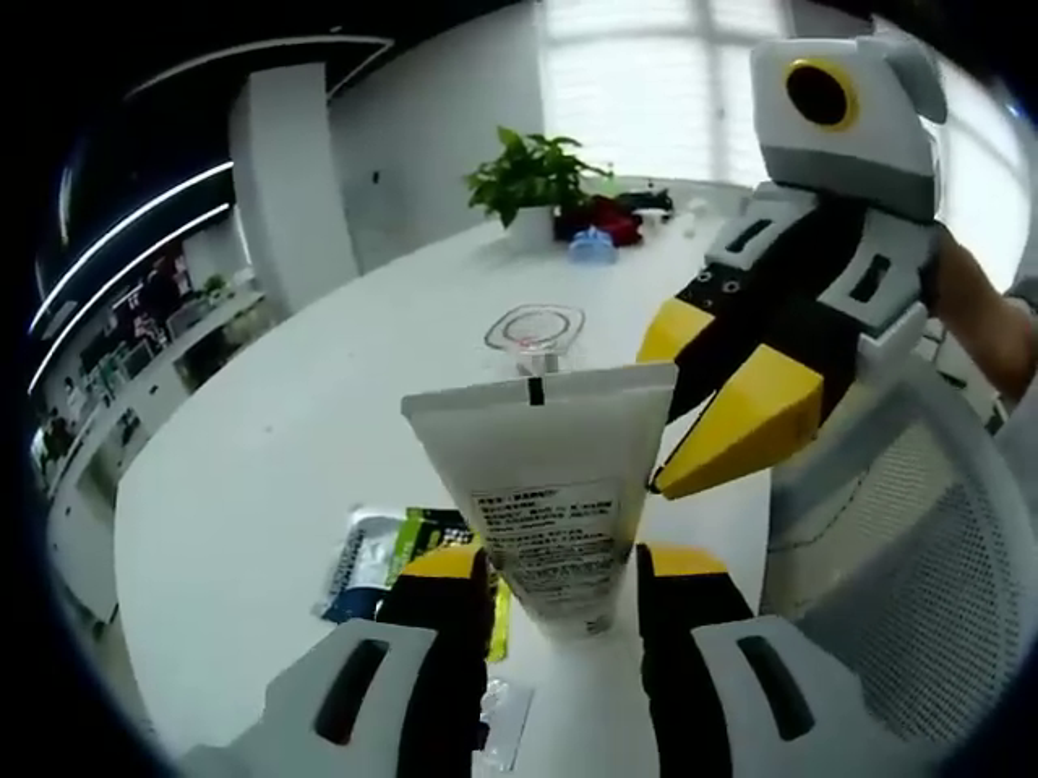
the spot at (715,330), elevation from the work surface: 18.3 centimeters
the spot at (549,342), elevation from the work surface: 16.3 centimeters
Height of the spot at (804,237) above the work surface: 21.0 centimeters
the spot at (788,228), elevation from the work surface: 21.2 centimeters
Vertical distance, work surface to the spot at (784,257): 20.2 centimeters
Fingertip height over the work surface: 11.2 centimeters
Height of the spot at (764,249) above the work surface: 20.4 centimeters
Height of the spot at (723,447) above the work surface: 17.1 centimeters
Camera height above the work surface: 22.8 centimeters
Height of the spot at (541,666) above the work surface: 0.0 centimeters
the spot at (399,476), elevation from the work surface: 0.0 centimeters
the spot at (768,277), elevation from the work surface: 19.5 centimeters
